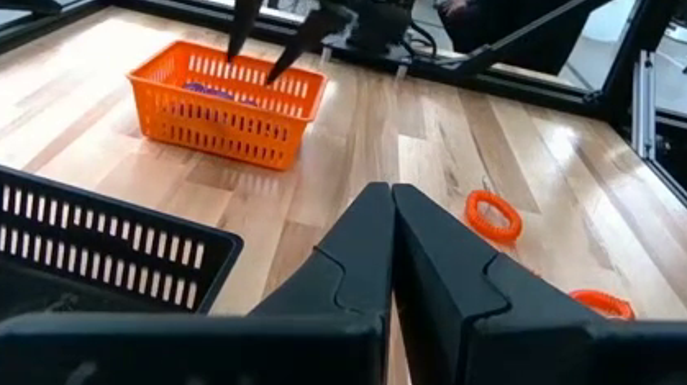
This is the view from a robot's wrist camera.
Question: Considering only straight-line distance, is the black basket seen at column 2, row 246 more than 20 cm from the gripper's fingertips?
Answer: yes

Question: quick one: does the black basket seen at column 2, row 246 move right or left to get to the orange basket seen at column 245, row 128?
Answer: right

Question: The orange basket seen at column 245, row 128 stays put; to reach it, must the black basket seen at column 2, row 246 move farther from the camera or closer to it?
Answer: farther

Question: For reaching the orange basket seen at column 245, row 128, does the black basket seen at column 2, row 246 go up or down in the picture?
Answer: up

